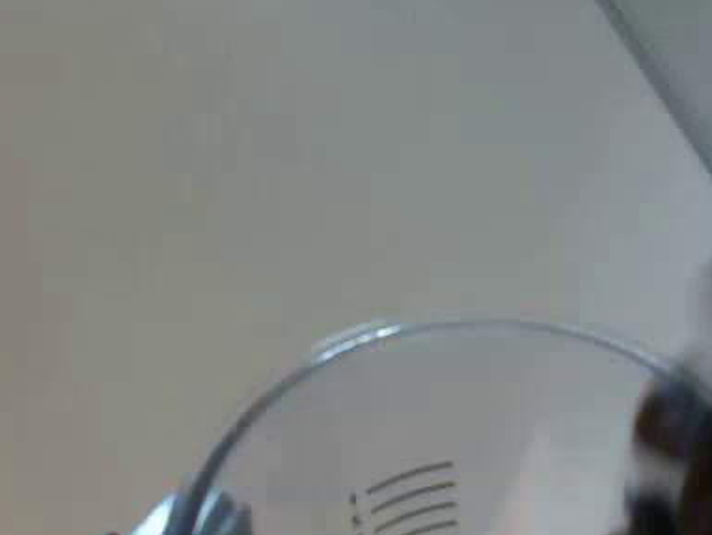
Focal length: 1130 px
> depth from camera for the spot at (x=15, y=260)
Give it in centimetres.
63.6
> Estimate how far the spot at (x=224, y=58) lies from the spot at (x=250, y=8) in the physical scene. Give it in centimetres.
3.6
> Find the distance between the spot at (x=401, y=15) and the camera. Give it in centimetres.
72.2
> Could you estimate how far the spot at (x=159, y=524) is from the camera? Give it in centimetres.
10.6
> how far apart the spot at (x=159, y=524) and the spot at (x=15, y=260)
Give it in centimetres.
55.6
